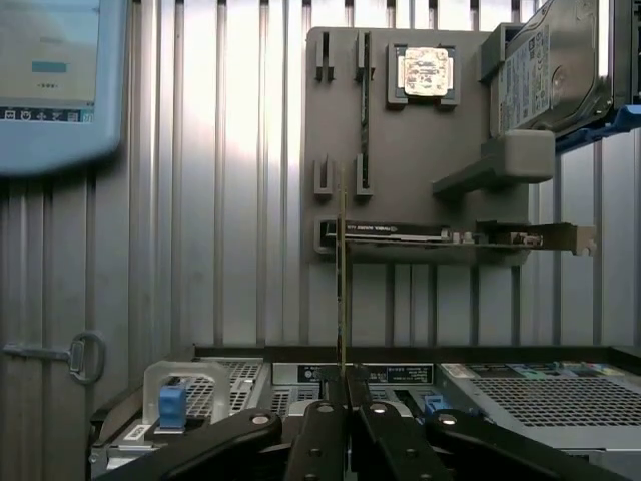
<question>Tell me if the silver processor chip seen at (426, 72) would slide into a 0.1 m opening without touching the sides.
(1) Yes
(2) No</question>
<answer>1</answer>
